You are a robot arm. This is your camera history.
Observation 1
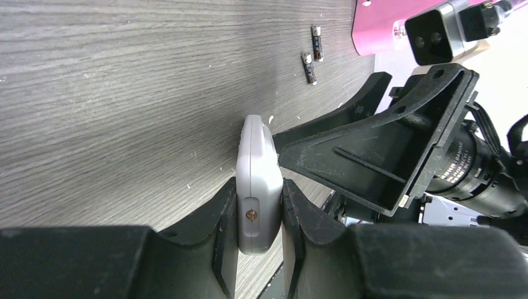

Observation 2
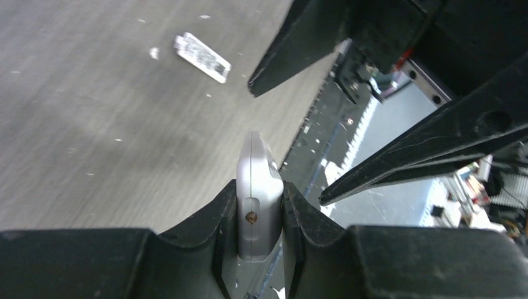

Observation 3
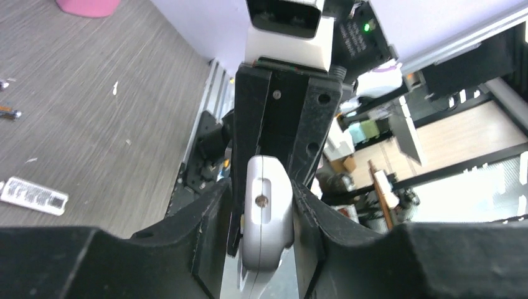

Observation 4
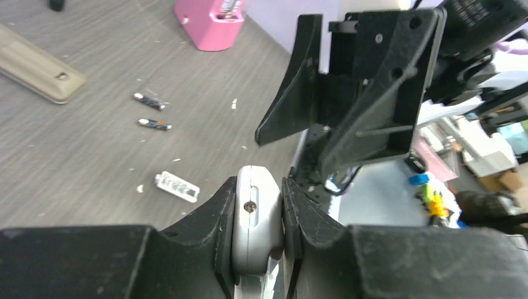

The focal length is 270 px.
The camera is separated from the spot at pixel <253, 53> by 60.9 cm.
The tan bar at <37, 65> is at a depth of 30.7 cm.
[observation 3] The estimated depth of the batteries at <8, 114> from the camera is 27.8 cm.
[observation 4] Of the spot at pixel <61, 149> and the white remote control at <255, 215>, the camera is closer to the white remote control at <255, 215>.
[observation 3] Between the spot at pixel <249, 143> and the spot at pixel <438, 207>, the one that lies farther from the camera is the spot at pixel <438, 207>.
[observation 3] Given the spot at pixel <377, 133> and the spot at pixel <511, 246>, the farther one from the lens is the spot at pixel <377, 133>.
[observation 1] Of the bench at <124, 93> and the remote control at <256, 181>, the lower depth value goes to the remote control.
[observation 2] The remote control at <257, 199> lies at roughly 11.2 cm from the camera.
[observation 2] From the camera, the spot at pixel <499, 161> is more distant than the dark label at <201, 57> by 245.4 cm.
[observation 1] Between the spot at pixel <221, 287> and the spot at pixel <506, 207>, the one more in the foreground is the spot at pixel <221, 287>.
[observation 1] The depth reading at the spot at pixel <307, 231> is 7.3 cm.
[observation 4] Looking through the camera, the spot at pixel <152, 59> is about 43.4 cm away.
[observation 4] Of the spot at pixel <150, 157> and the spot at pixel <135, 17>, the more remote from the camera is the spot at pixel <135, 17>.
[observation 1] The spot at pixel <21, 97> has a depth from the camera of 10.4 cm.
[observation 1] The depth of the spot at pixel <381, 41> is 46.4 cm.
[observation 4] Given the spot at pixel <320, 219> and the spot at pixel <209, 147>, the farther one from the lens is the spot at pixel <209, 147>.
